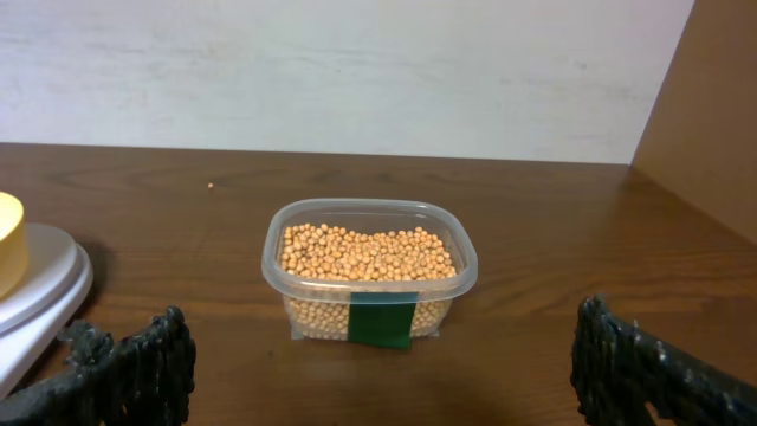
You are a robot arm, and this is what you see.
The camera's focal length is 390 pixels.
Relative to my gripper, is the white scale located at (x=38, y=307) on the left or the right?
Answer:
Left
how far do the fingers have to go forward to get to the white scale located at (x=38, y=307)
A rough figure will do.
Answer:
Approximately 14 centimeters
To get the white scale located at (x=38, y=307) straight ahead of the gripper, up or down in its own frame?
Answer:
Down
